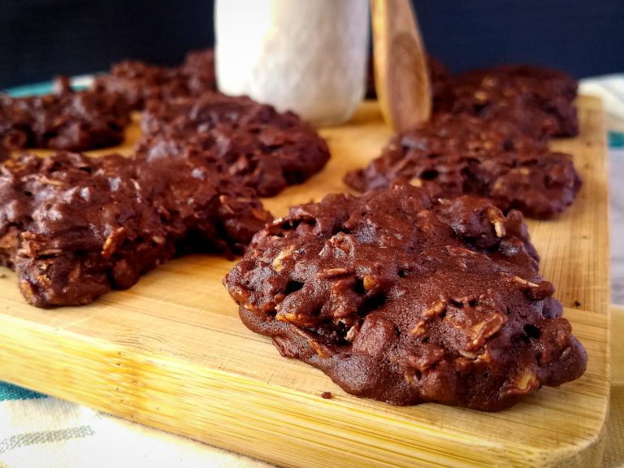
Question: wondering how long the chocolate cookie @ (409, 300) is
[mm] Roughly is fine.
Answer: 75 mm

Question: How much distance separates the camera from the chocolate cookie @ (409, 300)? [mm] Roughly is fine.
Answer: 204 mm

